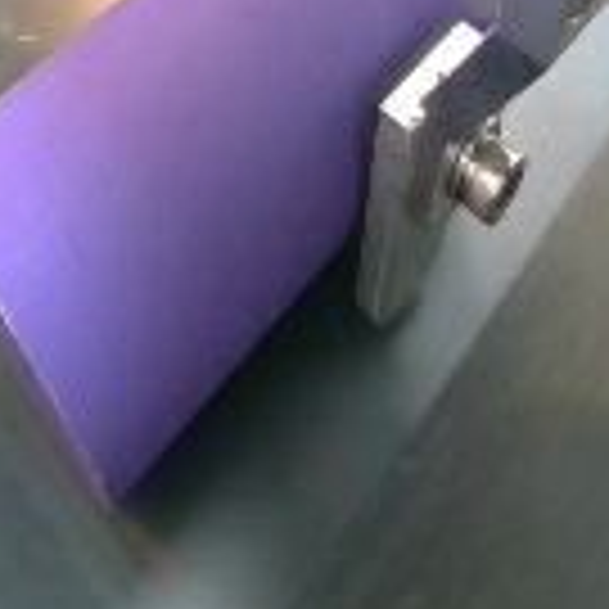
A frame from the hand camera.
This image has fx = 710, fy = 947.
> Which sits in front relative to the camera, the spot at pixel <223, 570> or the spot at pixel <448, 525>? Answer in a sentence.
The nearer one is the spot at pixel <448, 525>.
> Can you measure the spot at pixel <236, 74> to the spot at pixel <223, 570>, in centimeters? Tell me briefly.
6.5 cm
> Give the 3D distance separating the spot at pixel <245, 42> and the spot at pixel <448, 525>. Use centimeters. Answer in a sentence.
That's roughly 6.6 cm.
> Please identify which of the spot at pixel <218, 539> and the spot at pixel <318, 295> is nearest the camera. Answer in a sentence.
The spot at pixel <218, 539> is closer to the camera.
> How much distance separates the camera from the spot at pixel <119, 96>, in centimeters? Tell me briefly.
Approximately 11.0 cm.
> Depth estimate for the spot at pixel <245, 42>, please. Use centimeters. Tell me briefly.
Estimated at 11.6 cm.
